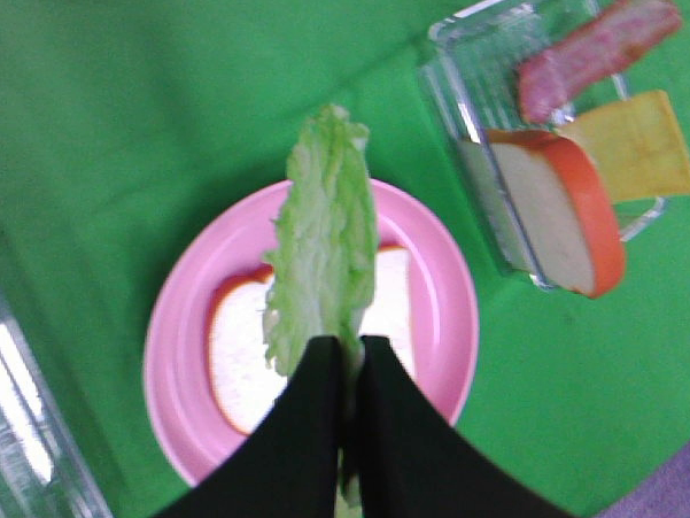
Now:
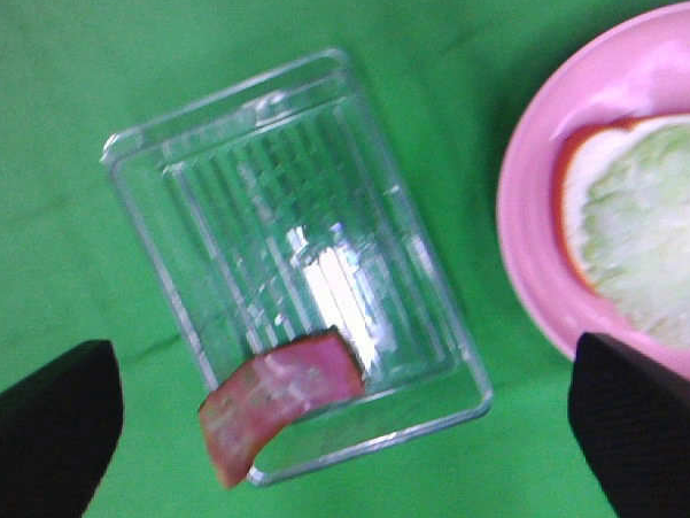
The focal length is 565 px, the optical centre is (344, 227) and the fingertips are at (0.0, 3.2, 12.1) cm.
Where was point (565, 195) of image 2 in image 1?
[213, 346]
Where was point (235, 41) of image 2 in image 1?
out of view
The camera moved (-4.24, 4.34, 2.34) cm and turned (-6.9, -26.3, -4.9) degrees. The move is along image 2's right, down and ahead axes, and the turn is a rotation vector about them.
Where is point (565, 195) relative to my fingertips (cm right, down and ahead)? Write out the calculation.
In image 1: (213, 346)
Lens distortion: small
With the camera's turn undone = (213, 346) rotated by (6.9, 26.3, 4.9) degrees = (470, 275)
Disparity in x = 470 - 565 = -95 px
Pixels from centre = 470 - 344 = 126 px
Depth = (focal length * move right - pixels from centre * move ahead) / disparity = (565 * (-4.24) - 126 * 2.34) / (-95) = (-2395.6 - 294.84) / (-95) = -2690.44 / (-95) = 28.3 cm
Right of the camera = (x - centre x) * depth / focal length = (565 - 344) * 28.3 / 565 = 11.1 cm
Down from the camera = (y - centre y) * depth / focal length = (195 - 227) * 28.3 / 565 = -1.6 cm
From the fingertips = (right, down, depth) - fingertips = (11.1, -1.6, 28.3) - (0.0, 3.2, 12.1) = (11.1, -4.8, 16.2) cm
Is that point where the fingertips would close? no
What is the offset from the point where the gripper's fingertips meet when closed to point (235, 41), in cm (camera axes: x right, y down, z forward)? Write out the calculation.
In image 1: out of view, so can't triangulate
Depth: about 31.9 cm
Right of the camera = (x - centre x) * depth / focal length = (235 - 344) * 31.9 / 565 = -6.2 cm
Down from the camera = (y - centre y) * depth / focal length = (41 - 227) * 31.9 / 565 = -10.5 cm
From the fingertips = (right, down, depth) - fingertips = (-6.2, -10.5, 31.9) - (0.0, 3.2, 12.1) = (-6.2, -13.7, 19.8) cm
Is that point where the fingertips would close? no
